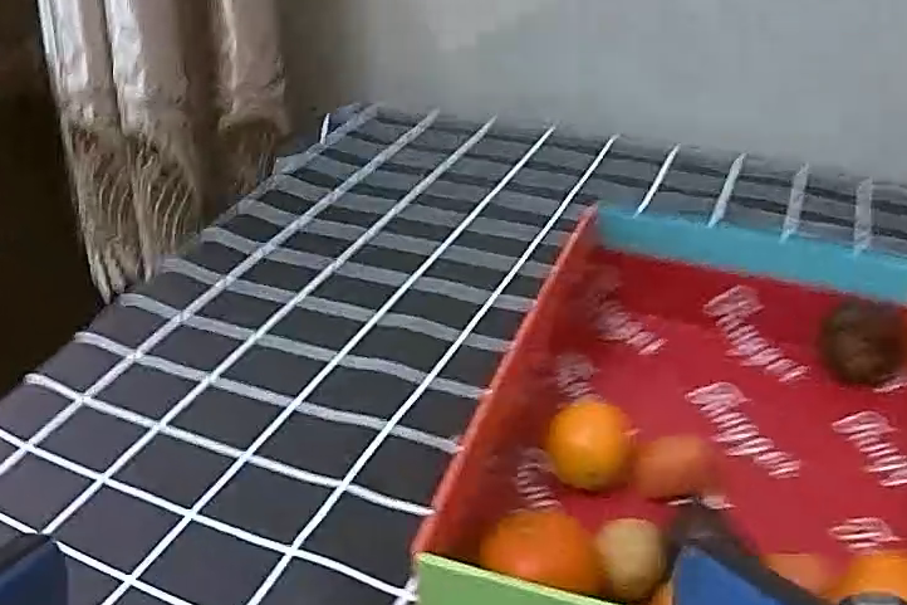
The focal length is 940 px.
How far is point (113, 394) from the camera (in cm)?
42.8
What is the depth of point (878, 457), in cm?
35.6
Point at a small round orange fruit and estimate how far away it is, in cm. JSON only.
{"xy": [588, 443], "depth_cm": 34.0}
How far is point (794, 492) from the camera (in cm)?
34.4
